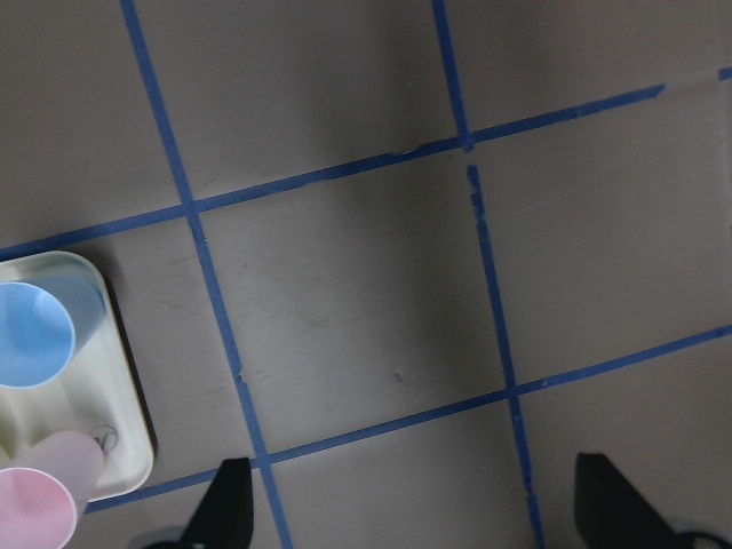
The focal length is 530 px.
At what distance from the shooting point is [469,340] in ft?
1.61

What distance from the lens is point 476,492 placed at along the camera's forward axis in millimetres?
520

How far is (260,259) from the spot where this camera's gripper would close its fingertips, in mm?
322

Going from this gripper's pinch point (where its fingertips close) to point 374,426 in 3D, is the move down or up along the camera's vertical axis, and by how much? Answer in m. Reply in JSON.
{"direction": "down", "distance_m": 0.082}

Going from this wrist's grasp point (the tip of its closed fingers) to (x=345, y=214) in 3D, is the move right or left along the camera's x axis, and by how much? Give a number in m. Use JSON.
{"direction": "left", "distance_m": 0.032}

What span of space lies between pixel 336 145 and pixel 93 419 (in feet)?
1.04

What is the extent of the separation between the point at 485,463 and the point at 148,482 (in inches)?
12.42

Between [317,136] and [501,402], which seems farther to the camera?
[501,402]

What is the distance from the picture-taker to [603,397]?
0.52 meters

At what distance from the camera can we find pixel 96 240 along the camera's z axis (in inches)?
17.24

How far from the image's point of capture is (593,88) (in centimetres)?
46.0

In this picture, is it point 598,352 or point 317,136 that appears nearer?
point 317,136

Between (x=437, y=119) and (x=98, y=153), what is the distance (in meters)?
0.28

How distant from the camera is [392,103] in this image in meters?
0.44

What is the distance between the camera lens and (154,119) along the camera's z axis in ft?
1.40

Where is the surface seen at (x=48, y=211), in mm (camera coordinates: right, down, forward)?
(-260, -53, 429)

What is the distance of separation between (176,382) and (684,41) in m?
0.54

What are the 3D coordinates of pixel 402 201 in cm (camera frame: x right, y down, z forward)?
(2.8, -6.5, 46.0)

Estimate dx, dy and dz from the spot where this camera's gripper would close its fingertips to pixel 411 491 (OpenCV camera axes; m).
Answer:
(0.028, 0.150, 0.352)

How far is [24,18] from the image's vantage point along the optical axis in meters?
0.40

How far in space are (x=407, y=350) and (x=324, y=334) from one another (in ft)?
0.26

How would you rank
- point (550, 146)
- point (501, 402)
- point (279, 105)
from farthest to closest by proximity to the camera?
point (501, 402) → point (550, 146) → point (279, 105)

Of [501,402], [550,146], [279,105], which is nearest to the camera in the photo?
[279,105]

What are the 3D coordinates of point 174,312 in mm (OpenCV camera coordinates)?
(-167, 31, 456)

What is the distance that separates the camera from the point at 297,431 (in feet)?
1.60

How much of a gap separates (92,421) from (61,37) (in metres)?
0.32
